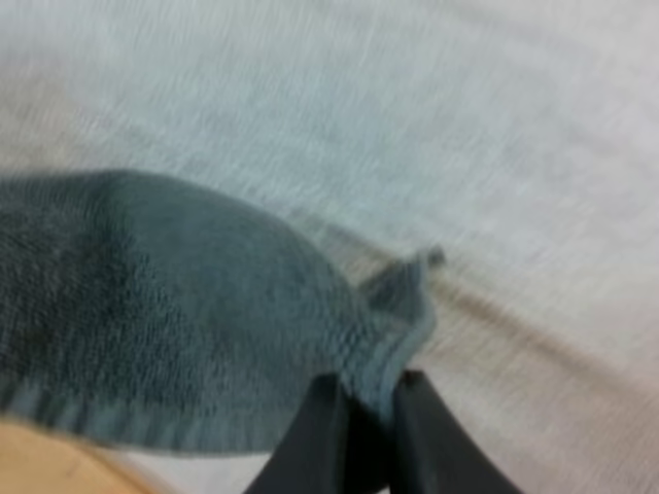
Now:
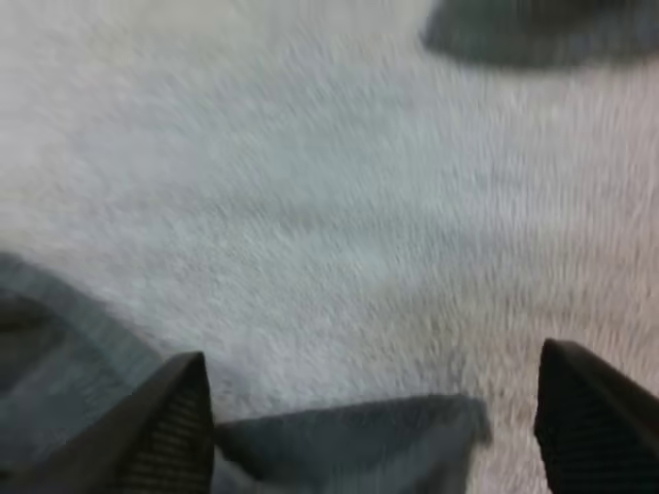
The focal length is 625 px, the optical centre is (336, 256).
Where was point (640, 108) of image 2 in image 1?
out of view
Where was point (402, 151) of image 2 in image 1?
out of view
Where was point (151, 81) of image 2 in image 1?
out of view
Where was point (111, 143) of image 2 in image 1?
out of view
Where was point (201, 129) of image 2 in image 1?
out of view
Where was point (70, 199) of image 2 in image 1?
out of view
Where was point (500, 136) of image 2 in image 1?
out of view
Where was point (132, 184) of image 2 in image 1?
out of view
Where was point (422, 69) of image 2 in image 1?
out of view
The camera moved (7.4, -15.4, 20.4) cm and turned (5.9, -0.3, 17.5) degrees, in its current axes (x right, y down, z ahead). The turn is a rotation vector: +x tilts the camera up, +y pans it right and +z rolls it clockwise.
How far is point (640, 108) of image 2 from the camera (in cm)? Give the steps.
Same point in image 1: out of view, so can't triangulate
Depth ~ 23.7 cm
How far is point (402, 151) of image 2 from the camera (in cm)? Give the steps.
Same point in image 1: out of view, so can't triangulate
Depth ~ 26.1 cm
